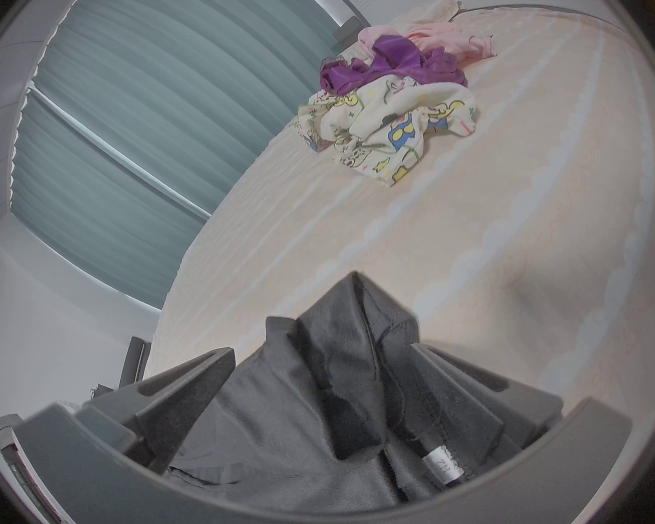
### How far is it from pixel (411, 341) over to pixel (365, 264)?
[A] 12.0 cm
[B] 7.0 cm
B

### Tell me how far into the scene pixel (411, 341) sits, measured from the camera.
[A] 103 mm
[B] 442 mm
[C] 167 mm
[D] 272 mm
A

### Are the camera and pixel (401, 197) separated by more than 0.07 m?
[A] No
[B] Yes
B

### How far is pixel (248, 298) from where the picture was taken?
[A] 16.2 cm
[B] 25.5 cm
B

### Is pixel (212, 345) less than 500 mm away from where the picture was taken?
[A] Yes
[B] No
A

